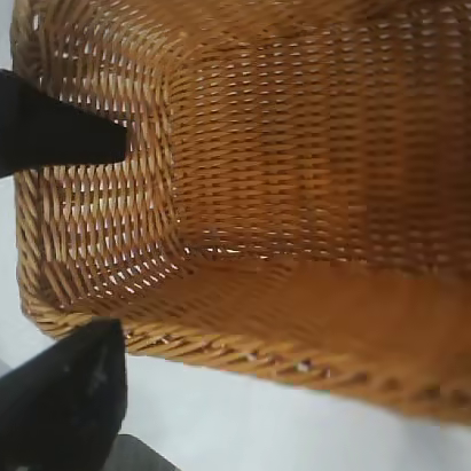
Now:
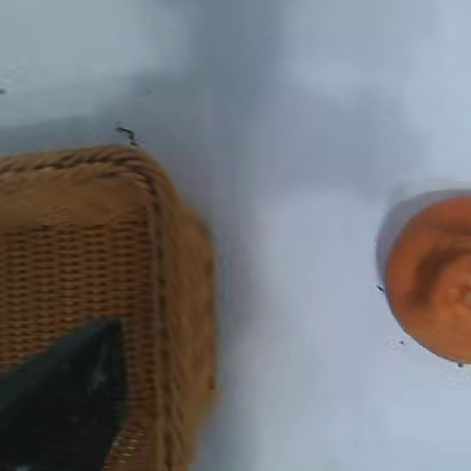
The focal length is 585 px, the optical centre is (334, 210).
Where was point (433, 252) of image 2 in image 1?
out of view
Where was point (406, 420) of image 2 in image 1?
out of view
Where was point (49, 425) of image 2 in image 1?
on the gripper
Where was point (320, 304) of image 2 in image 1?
out of view
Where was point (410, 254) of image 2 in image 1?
out of view
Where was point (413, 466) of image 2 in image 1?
out of view
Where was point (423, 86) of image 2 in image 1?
out of view
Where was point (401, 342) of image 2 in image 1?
out of view
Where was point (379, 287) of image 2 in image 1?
out of view
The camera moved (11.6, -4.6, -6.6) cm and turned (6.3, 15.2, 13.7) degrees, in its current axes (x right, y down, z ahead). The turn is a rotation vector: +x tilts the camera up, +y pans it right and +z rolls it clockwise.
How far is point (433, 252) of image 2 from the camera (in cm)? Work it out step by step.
Match in image 1: out of view, so can't triangulate
Estimated depth ≈ 27.3 cm
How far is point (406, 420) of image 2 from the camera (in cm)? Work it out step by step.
Match in image 1: out of view, so can't triangulate
Estimated depth ≈ 32.3 cm
